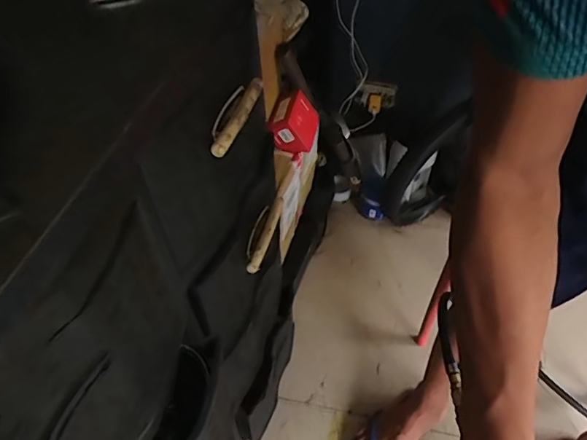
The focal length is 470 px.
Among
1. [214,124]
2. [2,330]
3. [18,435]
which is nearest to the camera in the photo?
[2,330]

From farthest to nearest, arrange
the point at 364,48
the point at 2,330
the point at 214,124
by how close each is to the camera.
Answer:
the point at 364,48
the point at 214,124
the point at 2,330

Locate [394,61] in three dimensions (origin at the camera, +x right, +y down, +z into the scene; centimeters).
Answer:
(26.8, -41.8, 122.0)

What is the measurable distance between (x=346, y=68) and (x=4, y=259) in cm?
105.5

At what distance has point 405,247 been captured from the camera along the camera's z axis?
4.470ft

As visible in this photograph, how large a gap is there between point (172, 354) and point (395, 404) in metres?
0.702

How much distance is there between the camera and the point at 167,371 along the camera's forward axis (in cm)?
46.9

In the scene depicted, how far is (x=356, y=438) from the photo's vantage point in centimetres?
100.4

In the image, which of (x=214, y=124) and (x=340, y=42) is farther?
(x=340, y=42)

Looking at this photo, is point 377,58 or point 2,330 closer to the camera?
point 2,330

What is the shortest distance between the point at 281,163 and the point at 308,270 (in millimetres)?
415

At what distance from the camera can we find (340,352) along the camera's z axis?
1.146 m

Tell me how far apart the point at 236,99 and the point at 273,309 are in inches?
20.16

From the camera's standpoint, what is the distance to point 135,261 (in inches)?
15.09

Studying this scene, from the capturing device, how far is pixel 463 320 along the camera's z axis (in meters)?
0.380

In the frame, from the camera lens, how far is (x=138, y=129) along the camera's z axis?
0.321 m

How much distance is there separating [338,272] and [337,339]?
0.209 m

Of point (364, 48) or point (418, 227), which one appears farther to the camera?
point (418, 227)

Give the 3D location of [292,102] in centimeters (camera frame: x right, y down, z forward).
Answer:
(-0.2, -24.4, 97.2)

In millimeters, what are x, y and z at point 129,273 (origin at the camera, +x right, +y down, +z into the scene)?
(-128, 42, 372)

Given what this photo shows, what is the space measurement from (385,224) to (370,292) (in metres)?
0.256

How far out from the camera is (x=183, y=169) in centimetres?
48.0

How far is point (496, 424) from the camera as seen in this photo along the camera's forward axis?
0.354m
